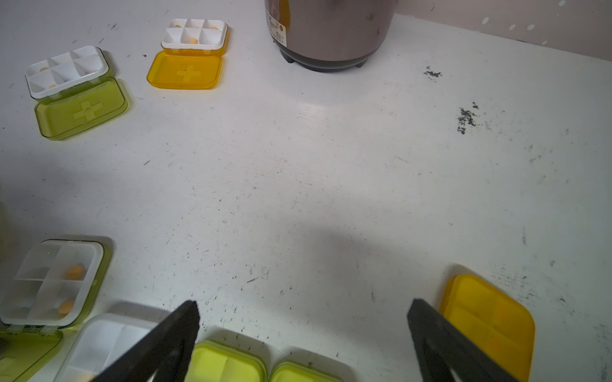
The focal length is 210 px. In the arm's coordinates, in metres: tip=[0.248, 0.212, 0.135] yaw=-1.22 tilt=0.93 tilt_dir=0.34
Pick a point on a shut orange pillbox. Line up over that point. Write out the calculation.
Shut orange pillbox: pixel (490, 324)
Where the gripper would land: (304, 307)
Gap right in the picture ≈ 0.165 m
Gap up in the picture ≈ -0.011 m
Picture right, in the arm's axes = (cos(yaw), sin(yaw)) = (cos(-1.22), sin(-1.22)) = (0.344, -0.939)
Picture up, in the arm's axes = (-sin(yaw), cos(yaw)) = (0.939, 0.344)
Move = gap right × picture right + gap up × picture up = 0.165 × (0.344, -0.939) + (-0.011) × (0.939, 0.344) = (0.046, -0.159) m
New position = tip + move = (0.248, 0.212) + (0.046, -0.159) = (0.294, 0.053) m
Distance to move = √(0.046² + (-0.159)²) = 0.166 m
Lined up before moving (within 0.02 m)? 0.166 ≥ 0.02, so no
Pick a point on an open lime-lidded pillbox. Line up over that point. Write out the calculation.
Open lime-lidded pillbox: pixel (66, 69)
Where the gripper would land: (304, 307)
Gap right in the picture ≈ -0.335 m
Gap up in the picture ≈ 0.273 m
Picture right, in the arm's axes = (cos(yaw), sin(yaw)) = (cos(-1.22), sin(-1.22)) = (0.344, -0.939)
Picture up, in the arm's axes = (-sin(yaw), cos(yaw)) = (0.939, 0.344)
Move = gap right × picture right + gap up × picture up = -0.335 × (0.344, -0.939) + 0.273 × (0.939, 0.344) = (0.141, 0.408) m
New position = tip + move = (0.248, 0.212) + (0.141, 0.408) = (0.389, 0.620) m
Distance to move = √(0.141² + 0.408²) = 0.432 m
Lined up before moving (within 0.02 m)? 0.432 ≥ 0.02, so no
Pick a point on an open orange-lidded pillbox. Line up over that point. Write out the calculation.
Open orange-lidded pillbox: pixel (185, 71)
Where the gripper would land: (304, 307)
Gap right in the picture ≈ -0.184 m
Gap up in the picture ≈ 0.297 m
Picture right, in the arm's axes = (cos(yaw), sin(yaw)) = (cos(-1.22), sin(-1.22)) = (0.344, -0.939)
Picture up, in the arm's axes = (-sin(yaw), cos(yaw)) = (0.939, 0.344)
Move = gap right × picture right + gap up × picture up = -0.184 × (0.344, -0.939) + 0.297 × (0.939, 0.344) = (0.216, 0.275) m
New position = tip + move = (0.248, 0.212) + (0.216, 0.275) = (0.464, 0.487) m
Distance to move = √(0.216² + 0.275²) = 0.350 m
Lined up before moving (within 0.02 m)? 0.350 ≥ 0.02, so no
